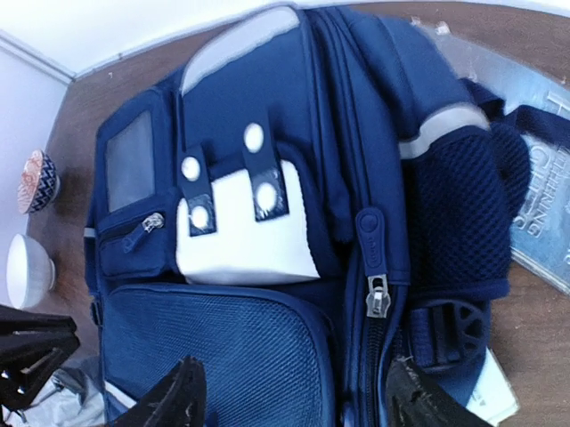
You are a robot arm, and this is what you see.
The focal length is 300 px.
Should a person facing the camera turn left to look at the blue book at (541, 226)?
yes
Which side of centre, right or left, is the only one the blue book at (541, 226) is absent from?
left
